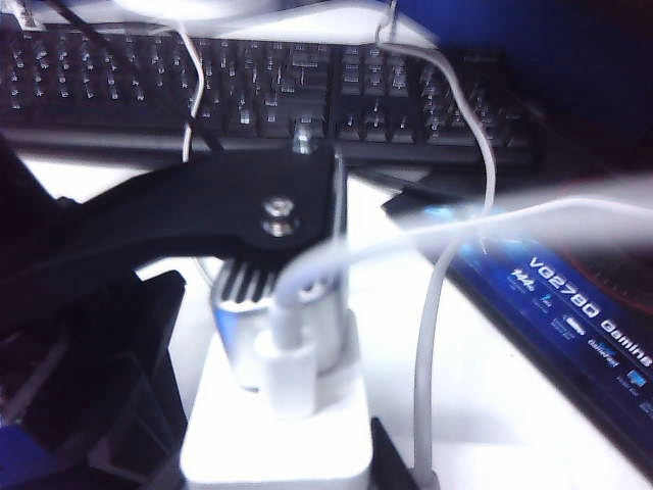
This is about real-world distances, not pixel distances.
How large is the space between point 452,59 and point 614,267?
214 millimetres

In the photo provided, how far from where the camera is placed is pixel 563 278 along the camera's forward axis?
27.0 centimetres

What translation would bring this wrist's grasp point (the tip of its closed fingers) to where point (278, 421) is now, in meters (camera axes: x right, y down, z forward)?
(0.000, -0.006, -0.015)

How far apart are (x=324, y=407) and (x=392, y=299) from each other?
0.626 ft

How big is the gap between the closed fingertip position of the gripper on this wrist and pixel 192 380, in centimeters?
15.3

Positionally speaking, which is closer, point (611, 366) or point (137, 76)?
point (611, 366)

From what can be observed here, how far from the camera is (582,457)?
8.48 inches

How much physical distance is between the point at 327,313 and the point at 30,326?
76 millimetres

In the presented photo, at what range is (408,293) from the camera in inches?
10.76

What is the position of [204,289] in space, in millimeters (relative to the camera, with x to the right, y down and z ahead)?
(-74, 27, 270)

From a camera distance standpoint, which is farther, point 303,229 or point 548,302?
point 548,302

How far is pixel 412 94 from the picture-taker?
35.7cm

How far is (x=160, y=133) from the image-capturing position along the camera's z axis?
0.32 meters

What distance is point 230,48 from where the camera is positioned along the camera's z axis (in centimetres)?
38.7

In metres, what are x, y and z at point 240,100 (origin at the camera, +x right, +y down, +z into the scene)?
(-0.068, -0.106, 0.345)

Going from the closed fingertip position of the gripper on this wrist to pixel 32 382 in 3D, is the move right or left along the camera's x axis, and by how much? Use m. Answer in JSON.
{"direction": "left", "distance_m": 0.061}

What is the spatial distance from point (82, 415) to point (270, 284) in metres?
0.07

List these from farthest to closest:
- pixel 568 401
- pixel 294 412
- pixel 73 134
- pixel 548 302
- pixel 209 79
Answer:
1. pixel 209 79
2. pixel 73 134
3. pixel 548 302
4. pixel 568 401
5. pixel 294 412

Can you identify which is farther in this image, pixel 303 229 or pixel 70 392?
pixel 70 392

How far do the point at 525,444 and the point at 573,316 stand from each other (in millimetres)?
76

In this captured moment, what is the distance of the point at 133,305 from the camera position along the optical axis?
6.14 inches

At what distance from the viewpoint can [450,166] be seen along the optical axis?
327 millimetres

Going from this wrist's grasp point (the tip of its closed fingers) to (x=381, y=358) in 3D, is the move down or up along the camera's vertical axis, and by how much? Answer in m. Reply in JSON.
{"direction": "down", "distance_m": 0.024}

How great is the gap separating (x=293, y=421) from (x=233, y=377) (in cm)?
1.5

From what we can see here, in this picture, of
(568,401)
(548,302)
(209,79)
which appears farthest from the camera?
(209,79)

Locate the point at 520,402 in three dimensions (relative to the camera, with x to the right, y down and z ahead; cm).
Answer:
(9.4, 7.9, 23.2)

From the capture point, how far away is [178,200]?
101 mm
